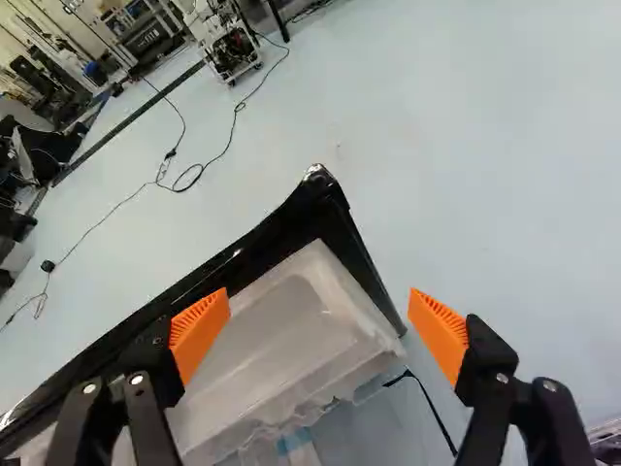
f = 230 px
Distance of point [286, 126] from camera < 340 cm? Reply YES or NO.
YES
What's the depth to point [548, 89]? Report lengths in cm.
107.6 cm
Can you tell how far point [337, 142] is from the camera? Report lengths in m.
1.465 m
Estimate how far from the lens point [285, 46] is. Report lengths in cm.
248.0 cm
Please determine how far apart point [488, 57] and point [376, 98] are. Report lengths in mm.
651 mm
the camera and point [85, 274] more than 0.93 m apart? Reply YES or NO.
YES
